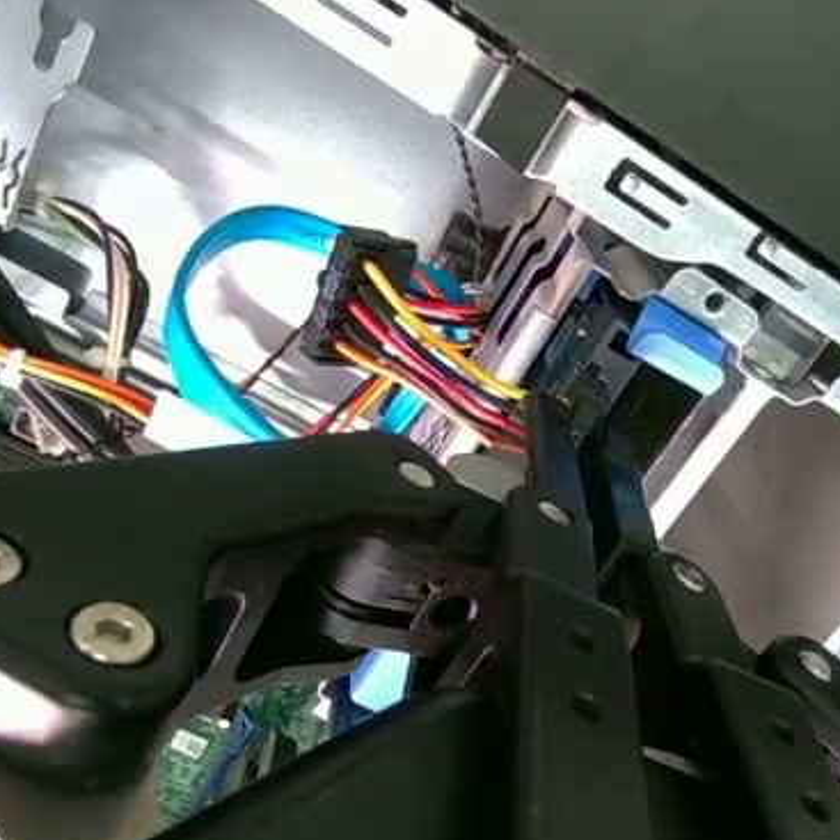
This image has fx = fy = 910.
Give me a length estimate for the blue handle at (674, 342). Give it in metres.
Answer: 0.017 m
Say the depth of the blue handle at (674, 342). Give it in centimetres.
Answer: 14.7 cm
